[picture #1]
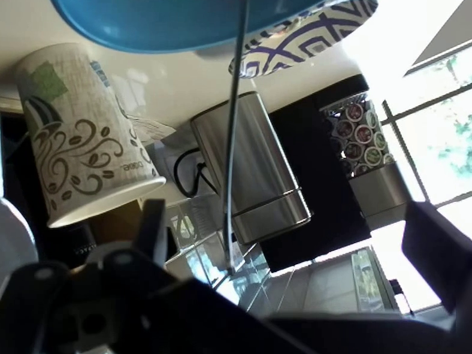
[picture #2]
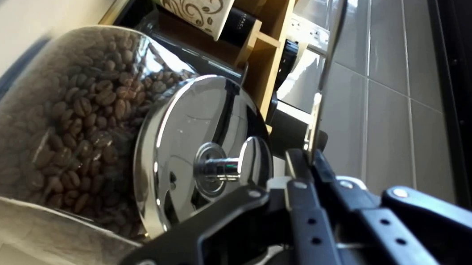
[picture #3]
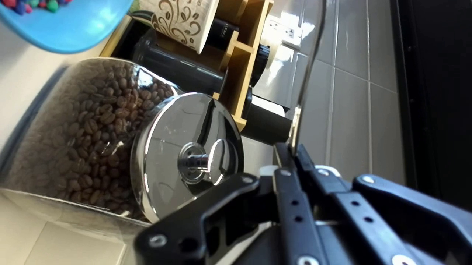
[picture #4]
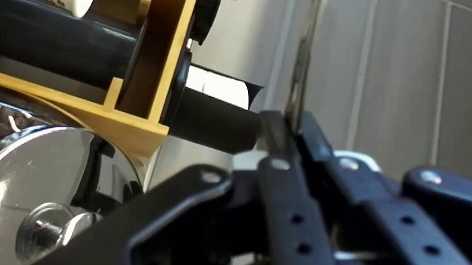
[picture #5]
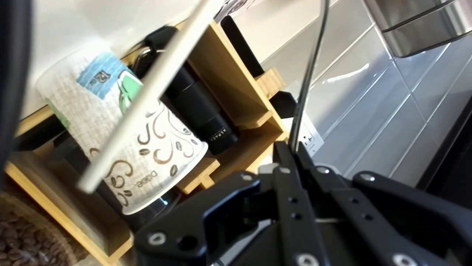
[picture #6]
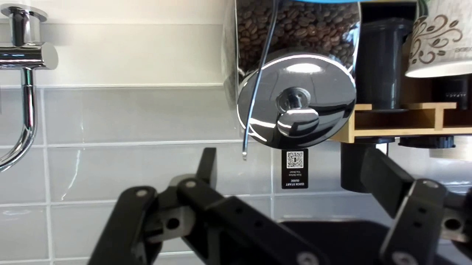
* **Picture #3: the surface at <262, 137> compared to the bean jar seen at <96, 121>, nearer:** The bean jar seen at <96, 121>
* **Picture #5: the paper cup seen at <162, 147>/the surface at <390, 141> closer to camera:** The paper cup seen at <162, 147>
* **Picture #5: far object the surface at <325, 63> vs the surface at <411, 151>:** The surface at <411, 151>
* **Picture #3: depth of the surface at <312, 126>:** 22.3 inches
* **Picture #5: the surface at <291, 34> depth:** 21.4 inches
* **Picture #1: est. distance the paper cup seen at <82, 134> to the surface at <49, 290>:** 7.8 inches
